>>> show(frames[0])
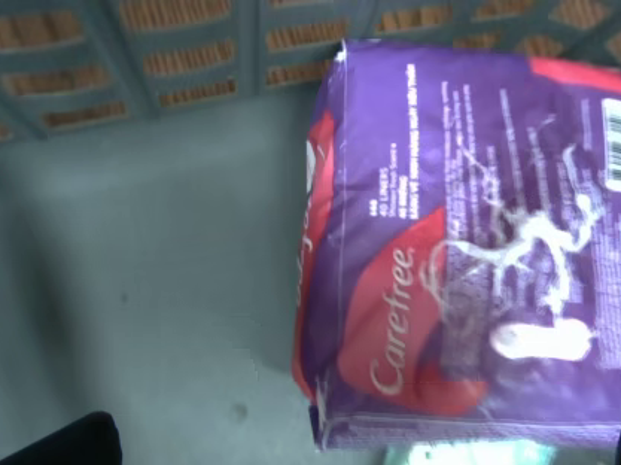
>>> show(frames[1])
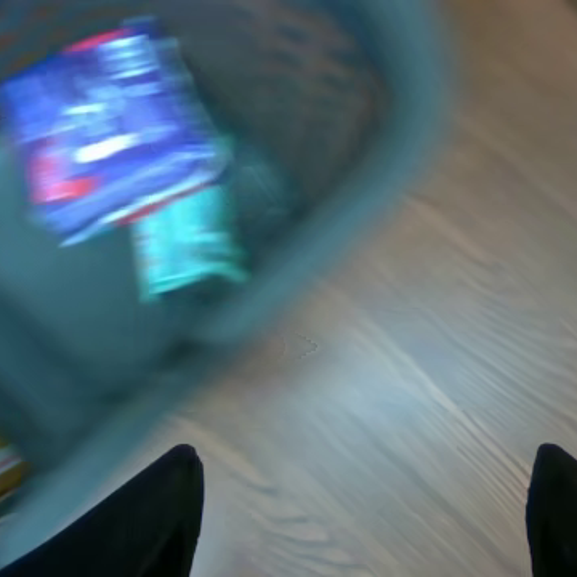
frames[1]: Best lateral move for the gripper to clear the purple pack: right.
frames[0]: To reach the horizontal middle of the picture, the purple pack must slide left.
